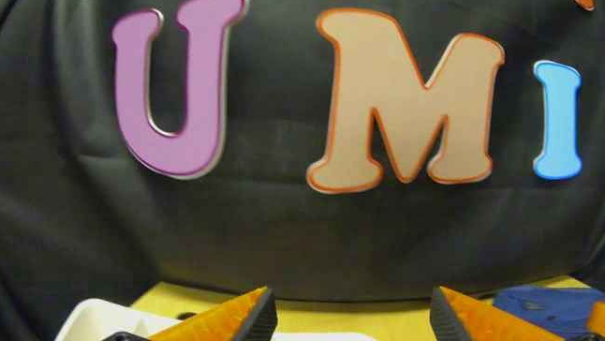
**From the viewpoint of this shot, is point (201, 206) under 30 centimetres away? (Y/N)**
N.

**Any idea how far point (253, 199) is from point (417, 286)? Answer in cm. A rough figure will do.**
~37 centimetres.

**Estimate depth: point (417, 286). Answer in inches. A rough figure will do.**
~21 inches.

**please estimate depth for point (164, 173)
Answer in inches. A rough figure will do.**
~18 inches.

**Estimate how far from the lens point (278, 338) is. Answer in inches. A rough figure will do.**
~10 inches.

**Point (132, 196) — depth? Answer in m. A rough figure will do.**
~0.50 metres.

